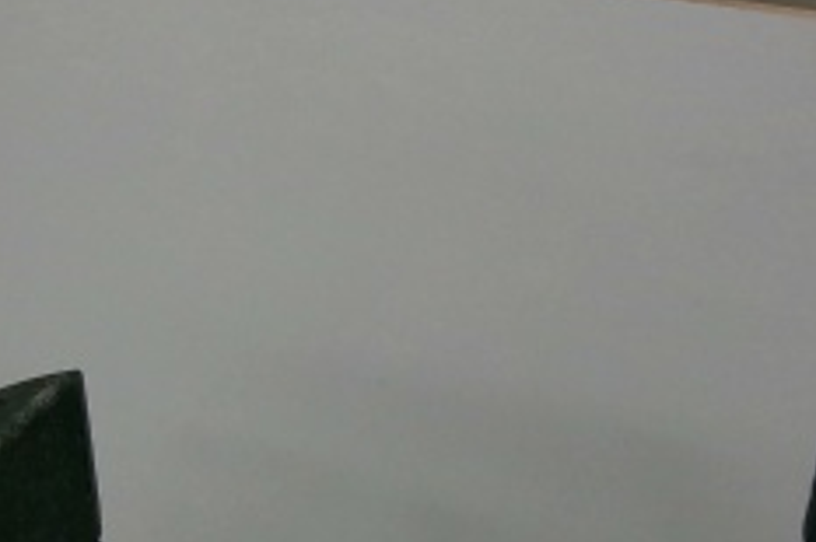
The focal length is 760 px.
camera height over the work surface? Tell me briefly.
The camera is at 129 millimetres.

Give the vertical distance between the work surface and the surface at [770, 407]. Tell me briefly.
Its height is 0 millimetres.

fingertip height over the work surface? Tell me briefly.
The drop is 46 millimetres.

